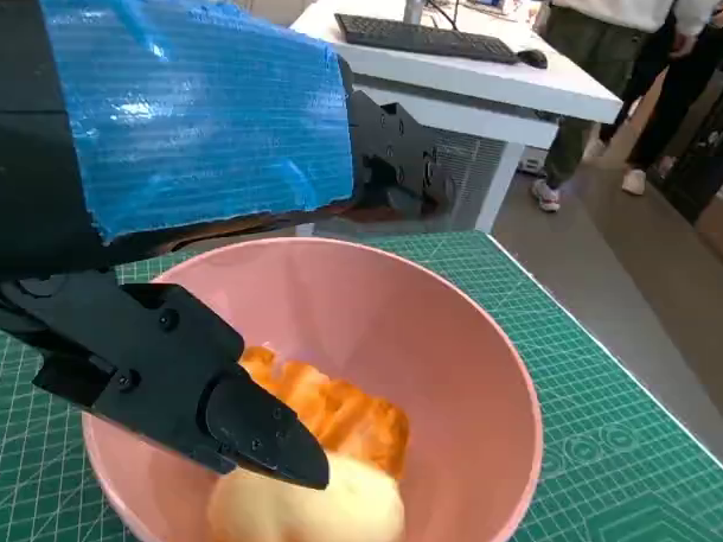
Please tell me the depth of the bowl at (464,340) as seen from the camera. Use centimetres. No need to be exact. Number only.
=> 26
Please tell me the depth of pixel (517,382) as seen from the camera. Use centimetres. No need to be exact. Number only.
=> 22
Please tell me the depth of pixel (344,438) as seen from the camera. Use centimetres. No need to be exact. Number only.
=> 22
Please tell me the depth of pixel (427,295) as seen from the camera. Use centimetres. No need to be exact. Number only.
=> 28
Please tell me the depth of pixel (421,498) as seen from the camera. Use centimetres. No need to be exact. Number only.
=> 23
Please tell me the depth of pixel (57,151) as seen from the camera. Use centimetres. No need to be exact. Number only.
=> 6
